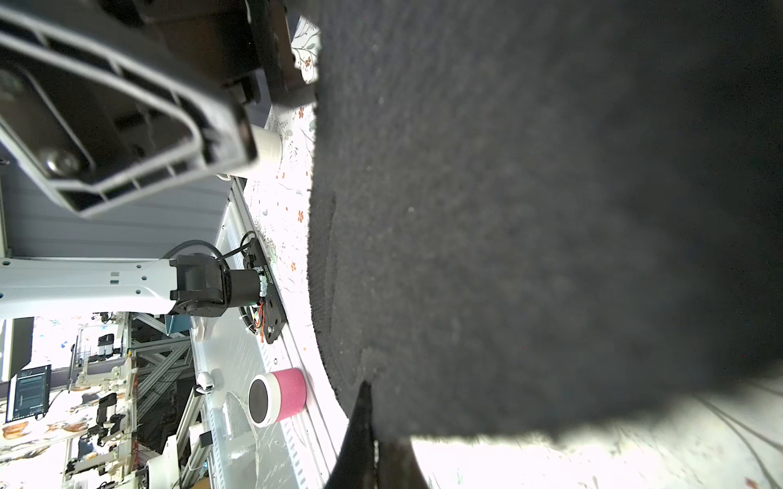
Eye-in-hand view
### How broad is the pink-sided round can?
8.4 cm

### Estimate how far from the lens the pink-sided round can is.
37.3 cm

